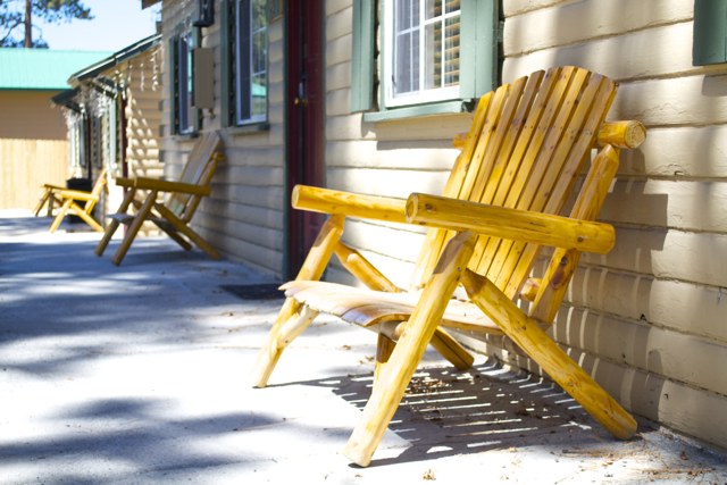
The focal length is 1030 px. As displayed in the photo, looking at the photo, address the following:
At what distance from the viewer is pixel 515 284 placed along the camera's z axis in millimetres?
3459

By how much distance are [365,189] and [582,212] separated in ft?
8.84

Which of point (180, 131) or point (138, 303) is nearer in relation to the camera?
point (138, 303)

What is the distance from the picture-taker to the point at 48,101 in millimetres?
26297

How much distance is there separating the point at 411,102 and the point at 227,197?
4.07 meters

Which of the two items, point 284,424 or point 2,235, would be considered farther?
point 2,235

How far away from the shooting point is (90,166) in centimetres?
1855

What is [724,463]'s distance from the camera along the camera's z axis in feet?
9.31

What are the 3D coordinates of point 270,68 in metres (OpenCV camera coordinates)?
(-0.66, -1.25, 7.39)

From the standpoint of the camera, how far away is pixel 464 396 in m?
3.70

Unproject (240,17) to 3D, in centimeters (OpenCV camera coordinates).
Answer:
(-100, -183, 837)

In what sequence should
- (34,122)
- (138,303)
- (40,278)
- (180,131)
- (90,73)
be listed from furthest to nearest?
(34,122) > (90,73) > (180,131) > (40,278) > (138,303)

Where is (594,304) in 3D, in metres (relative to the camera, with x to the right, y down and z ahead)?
(0.79, 0.21, 3.54)

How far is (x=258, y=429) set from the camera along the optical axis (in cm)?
326

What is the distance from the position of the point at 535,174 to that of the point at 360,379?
1085 mm

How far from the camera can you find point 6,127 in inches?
1005

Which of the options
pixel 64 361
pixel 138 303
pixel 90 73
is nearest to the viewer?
pixel 64 361

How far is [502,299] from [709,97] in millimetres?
818

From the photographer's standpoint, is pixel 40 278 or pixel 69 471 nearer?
pixel 69 471

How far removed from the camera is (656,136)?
3.19 meters

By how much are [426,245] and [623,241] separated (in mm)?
871

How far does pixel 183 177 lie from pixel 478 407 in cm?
608

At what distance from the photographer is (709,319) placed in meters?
2.92
